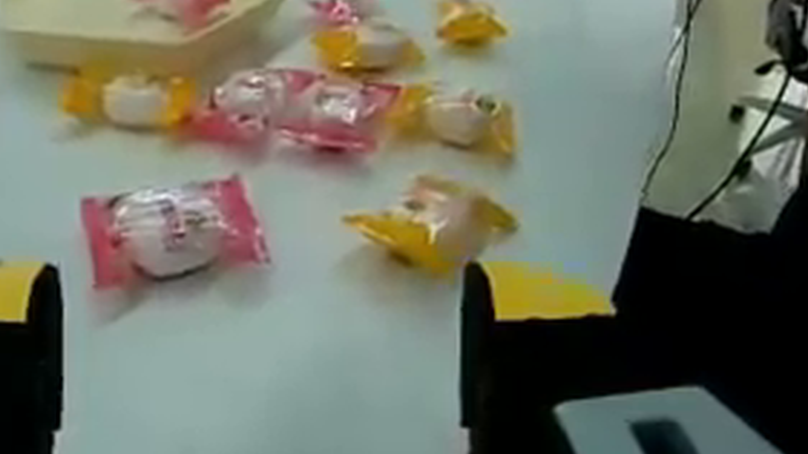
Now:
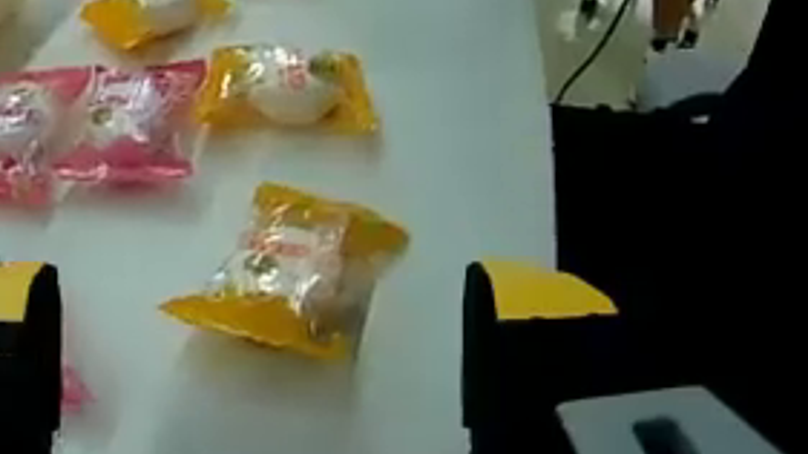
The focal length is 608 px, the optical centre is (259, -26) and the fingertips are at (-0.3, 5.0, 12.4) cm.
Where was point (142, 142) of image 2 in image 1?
[348, 123]
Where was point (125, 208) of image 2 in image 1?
[318, 167]
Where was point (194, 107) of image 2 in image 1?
[387, 113]
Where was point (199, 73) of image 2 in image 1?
[395, 94]
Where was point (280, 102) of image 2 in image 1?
[449, 124]
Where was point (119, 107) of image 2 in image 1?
[334, 99]
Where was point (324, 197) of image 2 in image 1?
[464, 187]
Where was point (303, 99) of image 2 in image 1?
[465, 125]
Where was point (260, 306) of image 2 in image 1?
[410, 228]
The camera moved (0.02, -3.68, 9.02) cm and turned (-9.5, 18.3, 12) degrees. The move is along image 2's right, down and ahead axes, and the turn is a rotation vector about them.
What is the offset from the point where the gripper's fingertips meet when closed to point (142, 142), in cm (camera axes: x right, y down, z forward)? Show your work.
In image 1: (348, 123)
Lens distortion: small
With the camera's turn undone = (348, 123) rotated by (9.5, -18.3, -12) degrees = (171, 18)
Disparity in y = 18 − 142 = -124 px
Pixels from centre = 18 − (-26) = 44 px
Depth = (focal length × move down − pixels from centre × move ahead) ÷ disparity = (608 × (-3.68) − 44 × 9.02) ÷ (-124) = (-2237.44 − 396.88) ÷ (-124) = -2634.32 ÷ (-124) = 21.2 cm
Right of the camera ≈ -4.3 cm
Down from the camera ≈ 6.1 cm
Offset = (right, down, depth) − fingertips = (-4.3, 6.1, 21.2) − (-0.3, 5.0, 12.4) = (-4.0, 1.1, 8.8) cm
Between the fingers? no
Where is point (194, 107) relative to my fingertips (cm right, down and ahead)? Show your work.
In image 1: (387, 113)
Lens distortion: small
With the camera's turn undone = (387, 113) rotated by (9.5, -18.3, -12) degrees = (206, 0)
Disparity in y = 0 − 107 = -107 px
Pixels from centre = 0 − (-26) = 26 px
Depth = (focal length × move down − pixels from centre × move ahead) ÷ disparity = (608 × (-3.68) − 26 × 9.02) ÷ (-107) = (-2237.44 − 234.52) ÷ (-107) = -2471.96 ÷ (-107) = 23.1 cm
Right of the camera = (x − centre x) × depth ÷ focal length = (194 − 259) × 23.1 ÷ 608 = -2.5 cm
Down from the camera = (y − centre y) × depth ÷ focal length = (107 − (-26)) × 23.1 ÷ 608 = 5.1 cm
Offset = (right, down, depth) − fingertips = (-2.5, 5.1, 23.1) − (-0.3, 5.0, 12.4) = (-2.2, 0.1, 10.7) cm
Between the fingers? no
